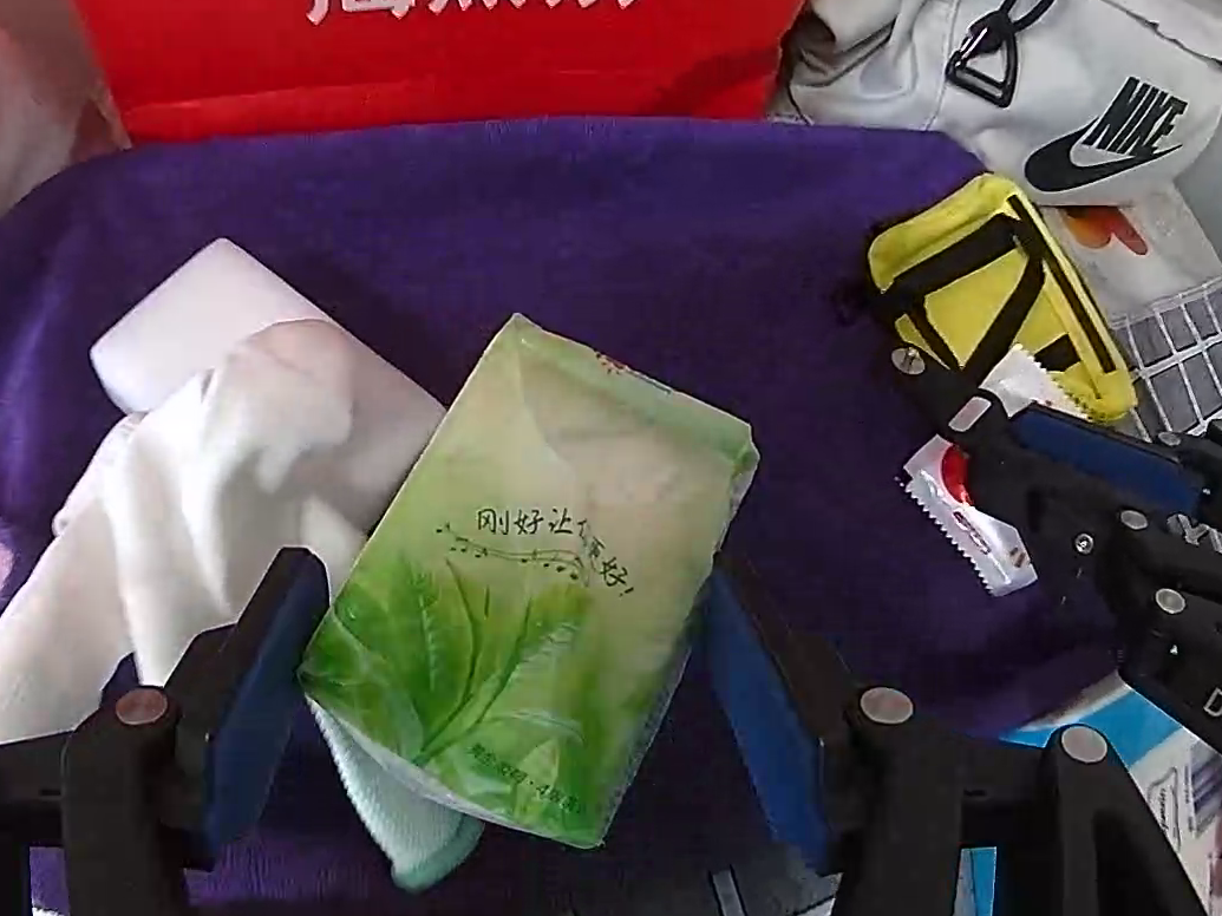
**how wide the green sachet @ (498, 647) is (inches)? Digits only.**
2.0

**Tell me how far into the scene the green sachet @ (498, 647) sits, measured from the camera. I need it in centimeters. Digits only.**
10.1

